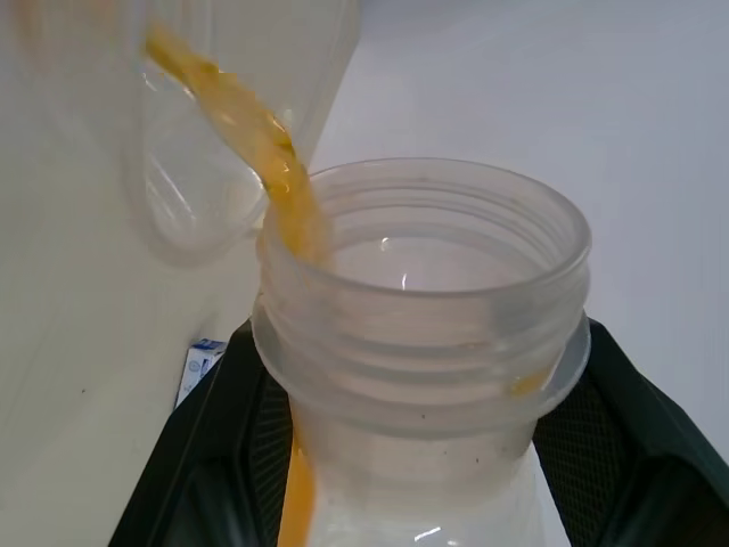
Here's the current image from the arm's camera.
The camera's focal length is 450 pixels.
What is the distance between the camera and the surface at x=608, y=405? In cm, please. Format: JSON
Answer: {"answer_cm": 6.4}
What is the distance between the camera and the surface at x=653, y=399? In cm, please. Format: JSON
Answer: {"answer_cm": 6.5}
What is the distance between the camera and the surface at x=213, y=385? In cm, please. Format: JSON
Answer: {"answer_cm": 6.7}
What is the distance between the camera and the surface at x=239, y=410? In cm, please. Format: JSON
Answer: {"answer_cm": 6.2}
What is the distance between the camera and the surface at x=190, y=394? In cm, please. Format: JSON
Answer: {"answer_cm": 6.6}
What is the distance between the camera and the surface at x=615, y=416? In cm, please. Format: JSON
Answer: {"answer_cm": 6.3}
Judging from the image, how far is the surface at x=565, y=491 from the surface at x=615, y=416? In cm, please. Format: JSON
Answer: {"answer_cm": 1.8}
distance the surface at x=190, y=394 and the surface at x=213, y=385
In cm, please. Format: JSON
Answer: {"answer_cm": 0.4}
